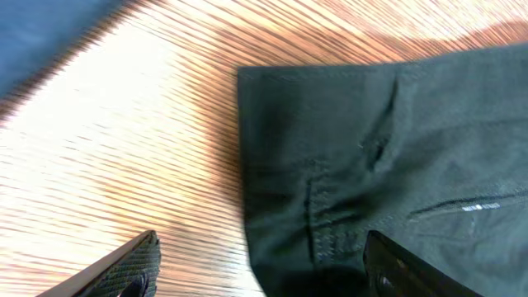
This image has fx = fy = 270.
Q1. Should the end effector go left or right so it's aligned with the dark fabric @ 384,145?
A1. right

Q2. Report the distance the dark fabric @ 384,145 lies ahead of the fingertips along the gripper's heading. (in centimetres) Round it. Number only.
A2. 4

